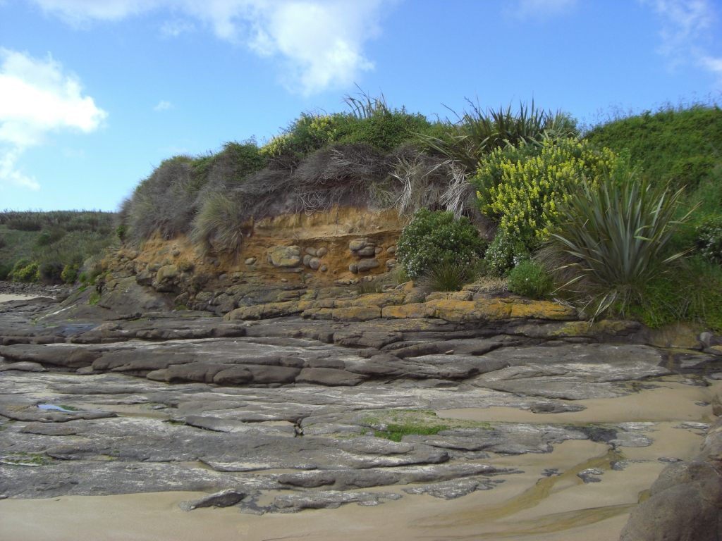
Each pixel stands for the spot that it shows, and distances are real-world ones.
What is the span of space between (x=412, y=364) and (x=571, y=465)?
123 inches

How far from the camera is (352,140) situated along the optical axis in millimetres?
13664

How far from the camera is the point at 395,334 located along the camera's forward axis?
26.1 feet

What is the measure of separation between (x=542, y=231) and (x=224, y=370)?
5.41 meters

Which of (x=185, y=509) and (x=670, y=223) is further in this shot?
(x=670, y=223)

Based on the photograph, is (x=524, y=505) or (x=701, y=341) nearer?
(x=524, y=505)

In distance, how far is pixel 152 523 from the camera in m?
3.27

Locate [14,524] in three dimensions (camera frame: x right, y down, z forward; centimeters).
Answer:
(-203, 149, 320)

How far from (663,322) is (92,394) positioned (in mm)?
7372

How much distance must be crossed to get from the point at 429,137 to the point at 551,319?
20.5ft

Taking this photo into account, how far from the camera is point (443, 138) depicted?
12.9 m

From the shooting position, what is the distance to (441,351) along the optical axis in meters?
7.59

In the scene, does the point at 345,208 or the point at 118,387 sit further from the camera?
the point at 345,208

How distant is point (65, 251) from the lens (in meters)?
28.9

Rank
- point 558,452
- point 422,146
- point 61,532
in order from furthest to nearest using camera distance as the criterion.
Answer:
point 422,146 → point 558,452 → point 61,532

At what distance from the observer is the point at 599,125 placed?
13.9m

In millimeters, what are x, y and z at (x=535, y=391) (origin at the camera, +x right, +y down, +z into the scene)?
(1995, 1382, 6262)

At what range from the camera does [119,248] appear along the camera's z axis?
56.5 ft

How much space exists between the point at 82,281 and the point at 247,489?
15112 mm

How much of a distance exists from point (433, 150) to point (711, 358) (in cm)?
769

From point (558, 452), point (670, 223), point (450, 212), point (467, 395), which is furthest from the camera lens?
point (450, 212)

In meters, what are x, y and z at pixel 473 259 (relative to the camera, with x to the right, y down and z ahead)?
(2.09, -0.20, 10.18)

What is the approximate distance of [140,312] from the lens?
13266 mm
